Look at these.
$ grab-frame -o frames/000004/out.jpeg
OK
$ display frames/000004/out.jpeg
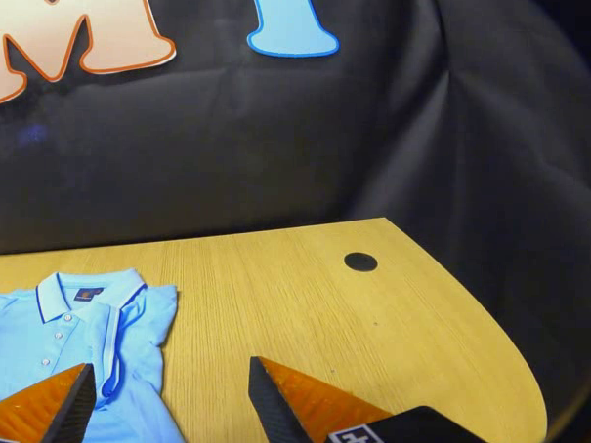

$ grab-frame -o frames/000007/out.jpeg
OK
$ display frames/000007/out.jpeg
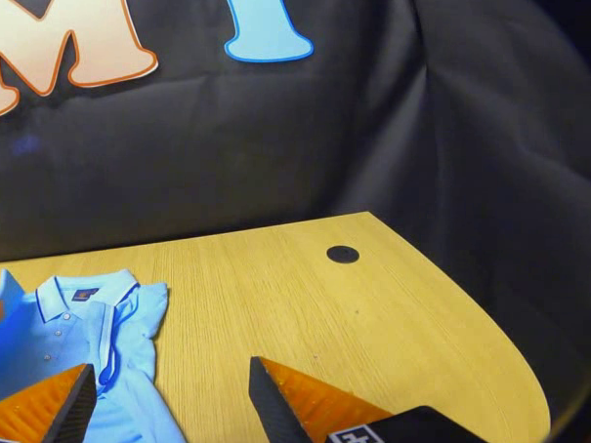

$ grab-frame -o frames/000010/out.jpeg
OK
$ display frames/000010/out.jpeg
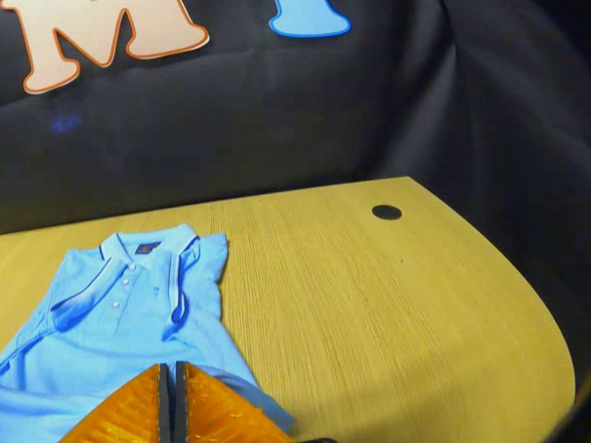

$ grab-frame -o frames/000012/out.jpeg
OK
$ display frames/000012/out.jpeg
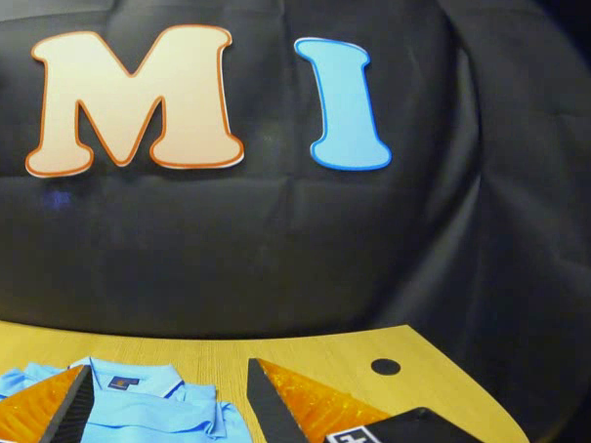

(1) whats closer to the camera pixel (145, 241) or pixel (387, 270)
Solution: pixel (145, 241)
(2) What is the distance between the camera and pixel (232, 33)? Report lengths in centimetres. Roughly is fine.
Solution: 48
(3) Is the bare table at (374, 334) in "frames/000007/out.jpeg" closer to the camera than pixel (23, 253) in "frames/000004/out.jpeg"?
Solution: yes
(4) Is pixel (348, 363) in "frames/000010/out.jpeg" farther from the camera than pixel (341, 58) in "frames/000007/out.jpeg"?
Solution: no
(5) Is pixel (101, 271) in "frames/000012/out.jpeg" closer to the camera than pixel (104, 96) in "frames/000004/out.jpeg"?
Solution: no
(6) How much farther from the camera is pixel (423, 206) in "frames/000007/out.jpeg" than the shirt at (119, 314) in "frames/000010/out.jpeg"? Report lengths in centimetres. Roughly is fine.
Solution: 50
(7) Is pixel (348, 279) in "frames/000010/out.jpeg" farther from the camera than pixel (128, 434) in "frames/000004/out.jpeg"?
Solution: yes
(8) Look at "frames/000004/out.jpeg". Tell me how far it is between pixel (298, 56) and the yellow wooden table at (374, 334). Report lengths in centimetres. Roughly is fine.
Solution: 49
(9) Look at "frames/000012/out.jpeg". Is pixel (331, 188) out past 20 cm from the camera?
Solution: yes
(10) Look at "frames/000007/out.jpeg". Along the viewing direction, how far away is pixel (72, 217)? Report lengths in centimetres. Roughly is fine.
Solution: 46
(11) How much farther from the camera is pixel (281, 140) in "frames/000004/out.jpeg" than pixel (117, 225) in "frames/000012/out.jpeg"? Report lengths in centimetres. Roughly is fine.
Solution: 10
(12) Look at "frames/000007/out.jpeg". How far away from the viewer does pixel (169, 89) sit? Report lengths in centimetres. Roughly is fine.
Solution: 45
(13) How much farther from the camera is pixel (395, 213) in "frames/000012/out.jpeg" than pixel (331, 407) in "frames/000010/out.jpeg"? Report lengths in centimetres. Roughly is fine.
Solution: 38
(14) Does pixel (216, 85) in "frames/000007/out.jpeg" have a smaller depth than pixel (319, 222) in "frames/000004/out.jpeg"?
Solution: yes
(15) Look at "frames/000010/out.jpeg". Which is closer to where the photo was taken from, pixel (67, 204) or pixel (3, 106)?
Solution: pixel (3, 106)
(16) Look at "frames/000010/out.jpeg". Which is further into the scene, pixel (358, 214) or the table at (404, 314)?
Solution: pixel (358, 214)
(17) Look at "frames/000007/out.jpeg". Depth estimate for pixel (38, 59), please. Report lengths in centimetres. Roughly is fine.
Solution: 31
